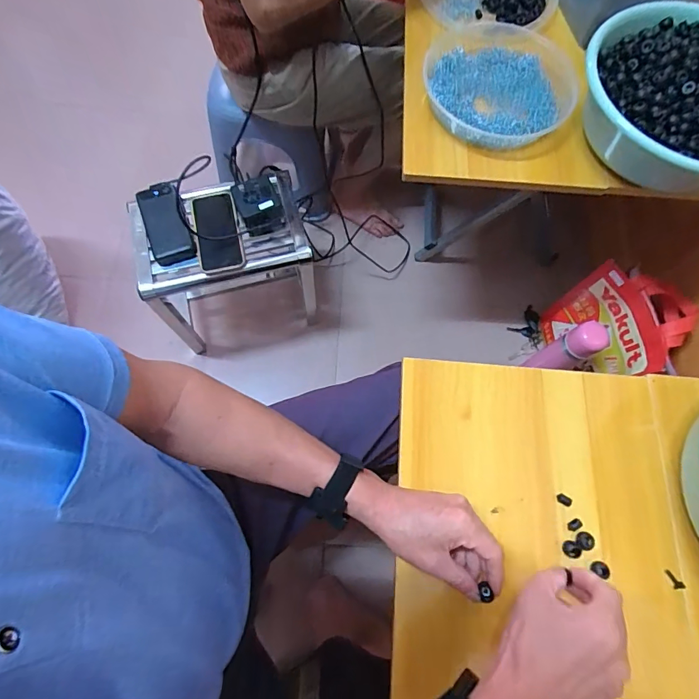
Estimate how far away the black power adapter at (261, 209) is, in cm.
74.5
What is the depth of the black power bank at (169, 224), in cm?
72.3
